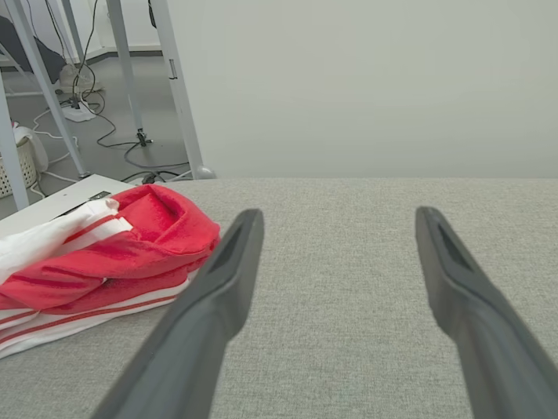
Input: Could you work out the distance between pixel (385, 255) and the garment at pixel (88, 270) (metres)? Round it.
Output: 0.21 m
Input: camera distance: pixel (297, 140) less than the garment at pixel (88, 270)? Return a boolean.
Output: false
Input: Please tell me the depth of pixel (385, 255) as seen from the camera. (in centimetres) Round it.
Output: 31 cm
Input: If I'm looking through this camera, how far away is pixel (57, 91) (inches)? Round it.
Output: 77 in
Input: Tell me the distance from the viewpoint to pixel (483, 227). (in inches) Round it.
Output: 13 in
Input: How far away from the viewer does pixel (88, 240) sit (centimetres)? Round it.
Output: 25 cm
